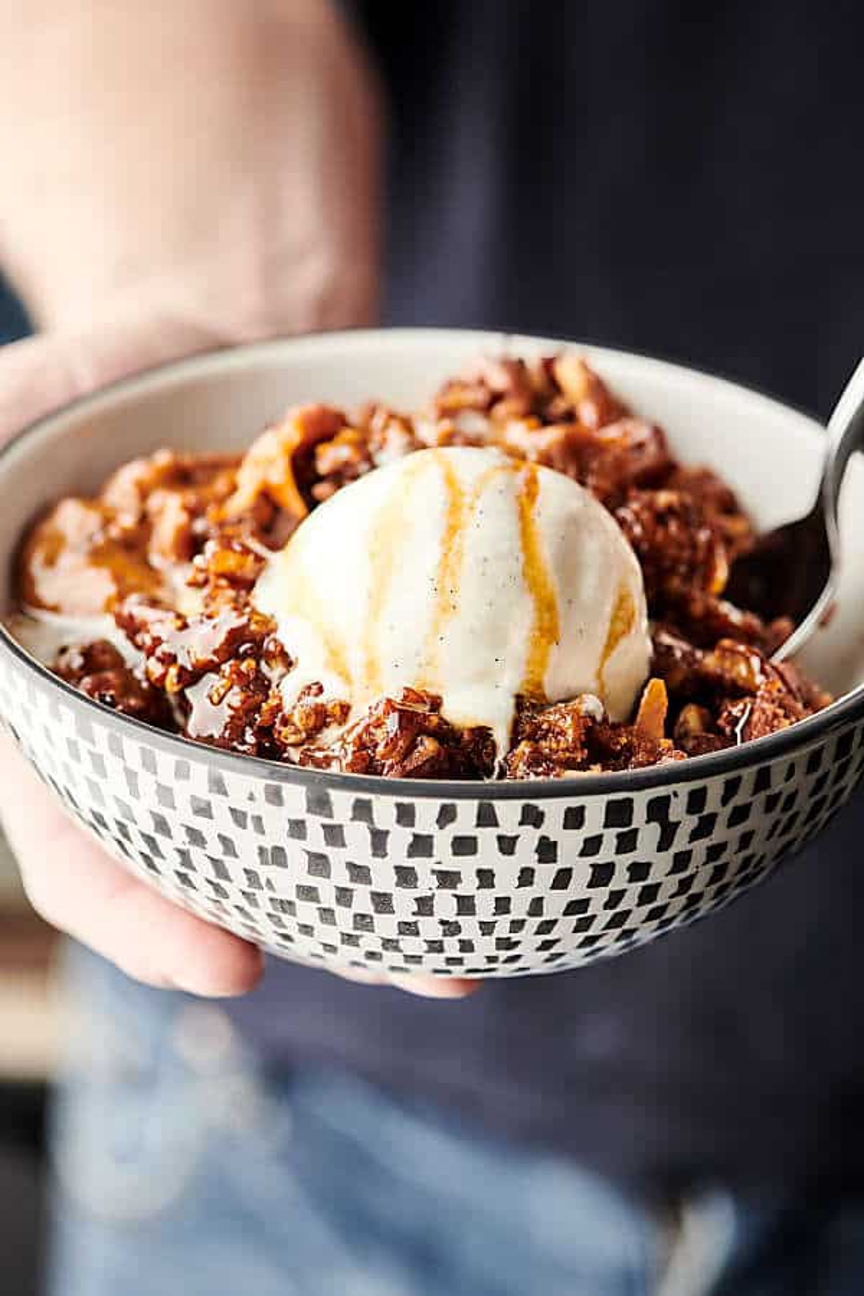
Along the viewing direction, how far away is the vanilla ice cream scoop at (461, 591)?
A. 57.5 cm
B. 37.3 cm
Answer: B
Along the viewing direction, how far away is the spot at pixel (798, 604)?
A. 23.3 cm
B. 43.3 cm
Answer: B
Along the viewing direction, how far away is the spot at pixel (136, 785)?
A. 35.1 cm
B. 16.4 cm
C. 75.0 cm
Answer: A
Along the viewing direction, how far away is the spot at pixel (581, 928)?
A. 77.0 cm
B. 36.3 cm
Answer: B
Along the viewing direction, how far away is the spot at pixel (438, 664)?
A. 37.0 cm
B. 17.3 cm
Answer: A
